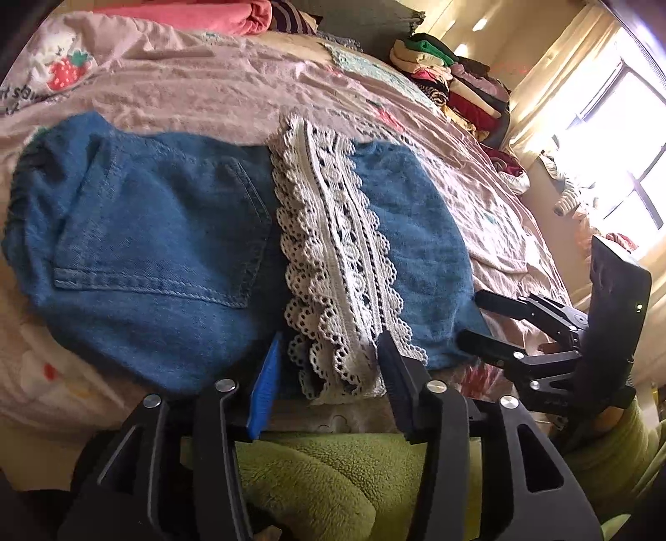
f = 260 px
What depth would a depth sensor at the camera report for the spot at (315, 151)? From where the picture was taken, the spot at (315, 151) is about 16.6 cm away.
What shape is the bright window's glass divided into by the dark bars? The dark bars divide the window into roughly four-sided panes.
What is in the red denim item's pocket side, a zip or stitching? The denim is blue, not red; the pocket has stitching.
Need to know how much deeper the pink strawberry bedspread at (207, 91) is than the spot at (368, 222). From the viewpoint, the pink strawberry bedspread at (207, 91) is farther than the spot at (368, 222) by approximately 4.8 cm.
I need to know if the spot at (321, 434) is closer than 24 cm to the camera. yes
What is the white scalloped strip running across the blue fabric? Lace trim
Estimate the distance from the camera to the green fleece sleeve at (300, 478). The green fleece sleeve at (300, 478) is at a depth of 6.9 cm.
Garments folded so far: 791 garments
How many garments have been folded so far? So far, 791 garments have been folded.
